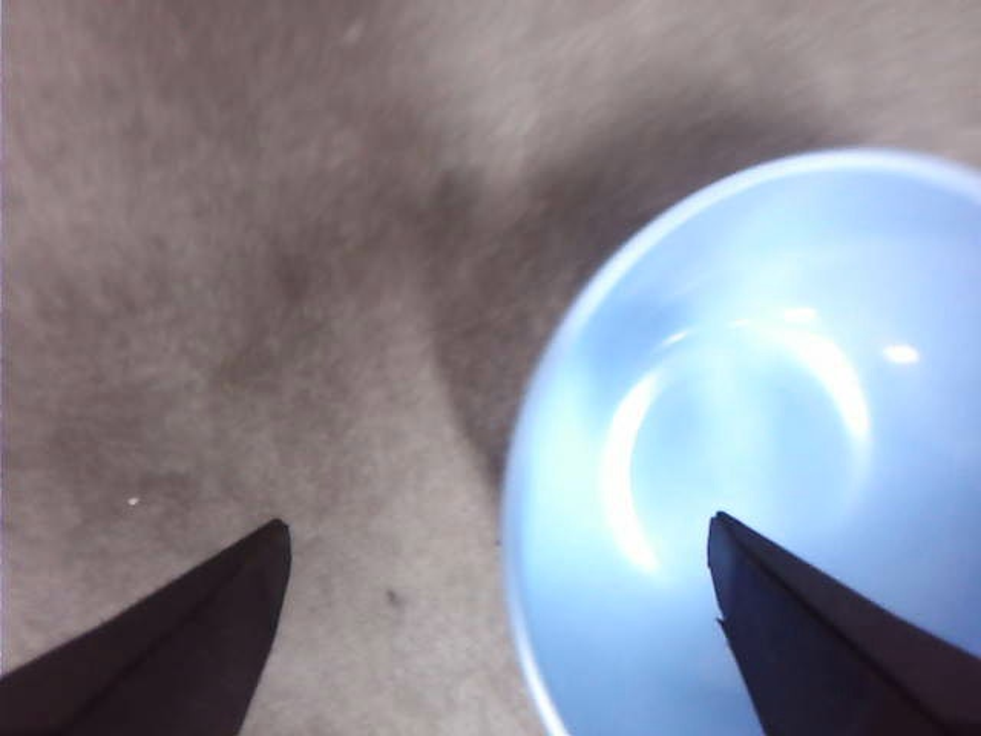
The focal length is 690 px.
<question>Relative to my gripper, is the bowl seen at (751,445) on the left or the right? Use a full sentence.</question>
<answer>Aligning the TCP with the bowl seen at (751,445) requires a shift to the right.</answer>
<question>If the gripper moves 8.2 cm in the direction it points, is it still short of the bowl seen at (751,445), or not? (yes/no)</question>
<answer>no</answer>
